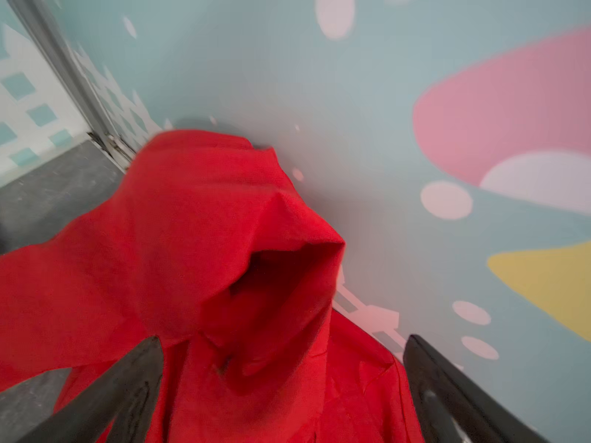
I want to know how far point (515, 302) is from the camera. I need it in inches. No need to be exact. 5 inches
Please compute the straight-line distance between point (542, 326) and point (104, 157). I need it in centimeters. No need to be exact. 56 centimeters
